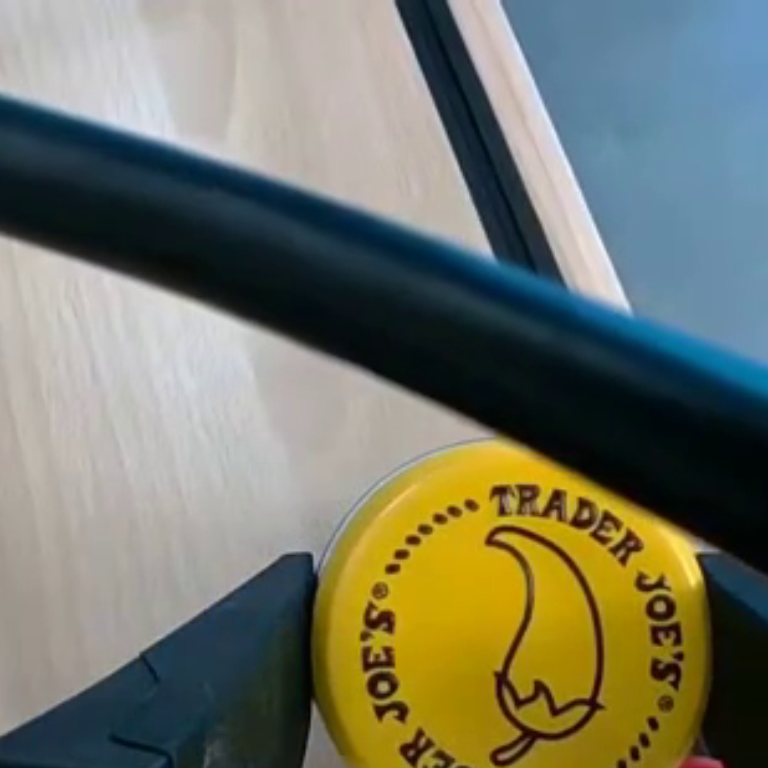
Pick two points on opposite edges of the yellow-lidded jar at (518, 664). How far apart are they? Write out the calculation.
Real size ≈ 4.4 cm
Edges: (326, 563), (687, 753)
Size in pixels = √((687 - 326)² + (753 - 563)²) = 408 px
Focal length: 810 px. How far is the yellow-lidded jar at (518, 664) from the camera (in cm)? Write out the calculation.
Distance = focal length · real size / size in pixels = 810 · 4.4 / 408 = 8.7 cm
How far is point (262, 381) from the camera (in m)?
0.21
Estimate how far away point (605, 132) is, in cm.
109.5
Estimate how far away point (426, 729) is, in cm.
8.7
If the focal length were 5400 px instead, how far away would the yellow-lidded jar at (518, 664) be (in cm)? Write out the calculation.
Distance = focal length · real size / size in pixels = 5400 · 4.4 / 408 = 58.2 cm
